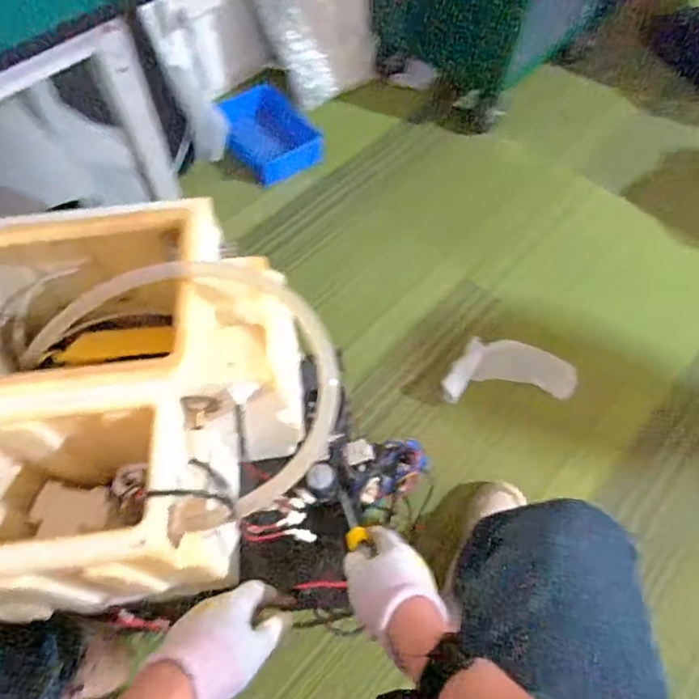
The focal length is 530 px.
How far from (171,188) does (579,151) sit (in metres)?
1.23

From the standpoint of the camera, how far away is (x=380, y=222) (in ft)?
4.60

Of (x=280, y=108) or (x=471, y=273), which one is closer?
(x=471, y=273)

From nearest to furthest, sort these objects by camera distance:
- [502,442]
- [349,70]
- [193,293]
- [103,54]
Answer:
[193,293] < [103,54] < [502,442] < [349,70]

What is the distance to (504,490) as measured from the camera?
978 mm

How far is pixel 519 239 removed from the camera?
4.360 ft

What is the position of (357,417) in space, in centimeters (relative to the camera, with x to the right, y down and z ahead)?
(1.8, 14.0, 110.7)

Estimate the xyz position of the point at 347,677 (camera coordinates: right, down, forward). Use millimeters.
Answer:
(-3, 539, 877)

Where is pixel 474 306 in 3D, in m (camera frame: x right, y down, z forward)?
(0.294, -0.102, 1.255)

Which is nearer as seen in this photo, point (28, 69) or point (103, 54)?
point (28, 69)

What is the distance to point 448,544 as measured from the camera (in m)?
0.98

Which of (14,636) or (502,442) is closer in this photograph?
(14,636)

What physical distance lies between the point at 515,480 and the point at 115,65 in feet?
3.15

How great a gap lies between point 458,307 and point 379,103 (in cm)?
76.7

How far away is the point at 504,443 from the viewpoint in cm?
108.6

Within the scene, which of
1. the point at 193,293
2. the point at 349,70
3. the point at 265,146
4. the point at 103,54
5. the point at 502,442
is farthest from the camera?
the point at 349,70

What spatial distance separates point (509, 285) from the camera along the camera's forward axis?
1.28 m

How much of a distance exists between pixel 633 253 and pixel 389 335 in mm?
610

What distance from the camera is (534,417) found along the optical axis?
3.584 feet

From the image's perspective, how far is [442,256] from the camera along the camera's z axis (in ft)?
4.42

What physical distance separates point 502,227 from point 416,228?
217 millimetres

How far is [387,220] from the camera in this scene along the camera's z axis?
4.604 ft

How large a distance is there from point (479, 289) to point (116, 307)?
2.692ft
